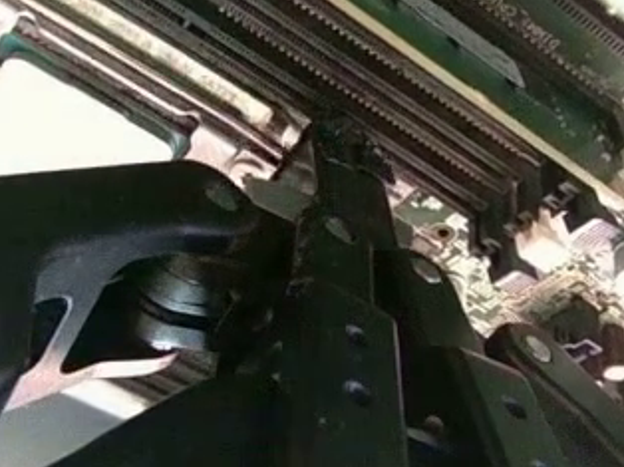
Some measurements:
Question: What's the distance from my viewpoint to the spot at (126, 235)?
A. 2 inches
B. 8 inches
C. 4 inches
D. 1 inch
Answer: C

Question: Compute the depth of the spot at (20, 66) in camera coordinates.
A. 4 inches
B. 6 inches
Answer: B

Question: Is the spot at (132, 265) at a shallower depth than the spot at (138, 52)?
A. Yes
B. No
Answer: A

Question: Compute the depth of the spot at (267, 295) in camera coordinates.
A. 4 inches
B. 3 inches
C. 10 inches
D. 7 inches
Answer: A

